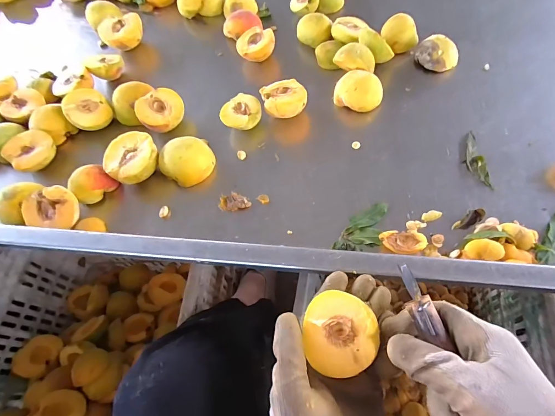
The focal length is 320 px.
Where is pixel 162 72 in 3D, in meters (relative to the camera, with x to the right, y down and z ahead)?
(-0.197, -0.235, 0.580)

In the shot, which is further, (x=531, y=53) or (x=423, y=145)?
(x=531, y=53)

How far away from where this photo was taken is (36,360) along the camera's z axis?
1.971 feet

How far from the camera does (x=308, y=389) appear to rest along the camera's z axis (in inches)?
9.05

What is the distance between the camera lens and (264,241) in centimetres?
38.1

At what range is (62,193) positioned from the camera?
1.373 ft

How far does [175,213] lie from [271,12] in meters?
0.466

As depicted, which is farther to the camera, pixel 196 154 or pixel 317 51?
pixel 317 51

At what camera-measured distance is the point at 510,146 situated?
15.24 inches

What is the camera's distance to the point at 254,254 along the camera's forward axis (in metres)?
0.318

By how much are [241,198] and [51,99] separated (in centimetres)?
38.7

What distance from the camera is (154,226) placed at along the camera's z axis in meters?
0.417

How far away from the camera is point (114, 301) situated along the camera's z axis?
708 mm

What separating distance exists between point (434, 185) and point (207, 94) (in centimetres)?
37.3

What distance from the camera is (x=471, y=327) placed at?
0.709ft

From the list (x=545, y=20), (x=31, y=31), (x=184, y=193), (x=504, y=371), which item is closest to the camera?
(x=504, y=371)

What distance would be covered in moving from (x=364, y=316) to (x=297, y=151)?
256mm

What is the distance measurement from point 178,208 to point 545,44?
62.3 cm

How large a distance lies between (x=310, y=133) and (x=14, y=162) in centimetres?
40.2

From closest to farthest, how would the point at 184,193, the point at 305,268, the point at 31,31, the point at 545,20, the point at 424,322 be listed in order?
the point at 424,322, the point at 305,268, the point at 184,193, the point at 545,20, the point at 31,31

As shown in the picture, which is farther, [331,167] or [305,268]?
[331,167]

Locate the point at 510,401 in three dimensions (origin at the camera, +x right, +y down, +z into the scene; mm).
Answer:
(137, 115, 176)

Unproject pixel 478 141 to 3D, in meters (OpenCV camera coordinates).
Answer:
(0.263, -0.088, 0.395)
